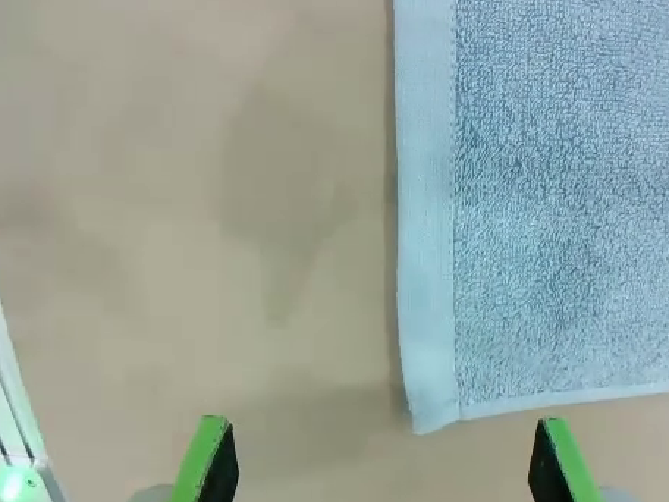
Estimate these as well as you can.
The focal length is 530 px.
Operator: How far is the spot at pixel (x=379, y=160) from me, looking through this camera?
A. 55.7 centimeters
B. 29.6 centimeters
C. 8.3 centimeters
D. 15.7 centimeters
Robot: D.
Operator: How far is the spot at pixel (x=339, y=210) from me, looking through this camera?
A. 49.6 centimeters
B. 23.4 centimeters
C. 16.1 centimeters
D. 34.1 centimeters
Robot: C.
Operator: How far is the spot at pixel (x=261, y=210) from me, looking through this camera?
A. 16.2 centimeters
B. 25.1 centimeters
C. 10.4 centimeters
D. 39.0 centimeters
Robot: A.
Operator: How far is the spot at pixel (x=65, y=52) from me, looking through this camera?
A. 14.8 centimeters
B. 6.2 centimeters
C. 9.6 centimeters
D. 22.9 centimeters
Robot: A.
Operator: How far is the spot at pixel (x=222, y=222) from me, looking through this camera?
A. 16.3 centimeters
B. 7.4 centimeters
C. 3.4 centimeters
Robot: A.
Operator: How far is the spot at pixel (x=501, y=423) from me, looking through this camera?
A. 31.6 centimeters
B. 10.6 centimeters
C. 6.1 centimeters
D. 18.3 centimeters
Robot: D.
